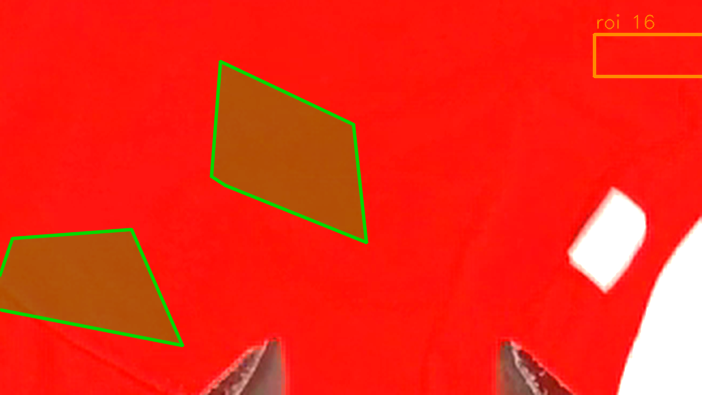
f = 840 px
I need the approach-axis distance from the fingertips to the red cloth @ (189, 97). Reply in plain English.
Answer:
About 0.099 metres along the axis.
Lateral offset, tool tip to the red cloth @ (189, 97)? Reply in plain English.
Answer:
0.054 metres left, approximately.
